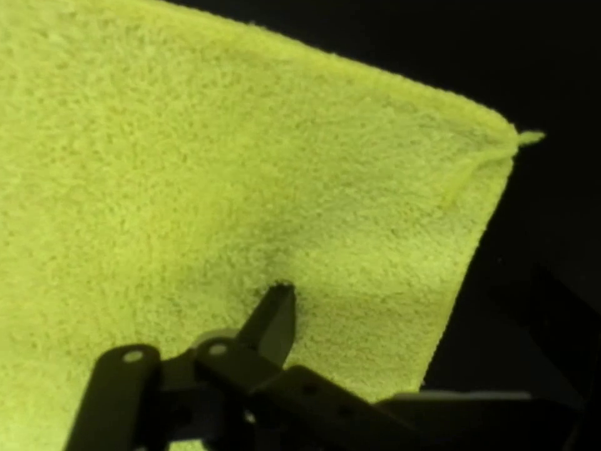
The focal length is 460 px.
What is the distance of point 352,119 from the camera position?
127mm

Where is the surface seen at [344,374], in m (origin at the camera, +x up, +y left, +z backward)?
(-0.052, -0.015, -0.161)

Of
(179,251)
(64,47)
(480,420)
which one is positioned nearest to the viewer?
(480,420)

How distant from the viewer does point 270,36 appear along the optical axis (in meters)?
0.121

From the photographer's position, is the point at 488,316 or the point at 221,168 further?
the point at 488,316

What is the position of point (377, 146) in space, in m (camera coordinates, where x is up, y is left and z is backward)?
(0.022, -0.022, -0.130)

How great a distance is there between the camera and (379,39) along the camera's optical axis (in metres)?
0.122

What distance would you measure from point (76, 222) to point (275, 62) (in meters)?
0.074

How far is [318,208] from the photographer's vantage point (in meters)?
0.138

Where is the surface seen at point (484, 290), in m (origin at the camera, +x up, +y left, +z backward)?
(-0.022, -0.062, -0.152)

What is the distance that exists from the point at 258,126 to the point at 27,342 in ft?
0.341

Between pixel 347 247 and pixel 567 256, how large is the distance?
74 mm

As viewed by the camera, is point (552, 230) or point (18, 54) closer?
point (18, 54)

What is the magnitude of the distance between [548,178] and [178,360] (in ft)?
0.386

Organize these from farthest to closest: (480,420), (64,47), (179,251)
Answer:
(179,251) → (64,47) → (480,420)

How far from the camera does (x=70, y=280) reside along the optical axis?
0.474 ft

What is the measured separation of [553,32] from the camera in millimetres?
121

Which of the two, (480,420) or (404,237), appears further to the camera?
(404,237)

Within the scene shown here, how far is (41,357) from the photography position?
156 mm

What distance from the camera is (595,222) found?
5.62 inches

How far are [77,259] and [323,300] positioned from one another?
7.6 cm

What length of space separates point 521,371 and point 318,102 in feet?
0.402

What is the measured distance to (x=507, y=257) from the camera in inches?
5.79
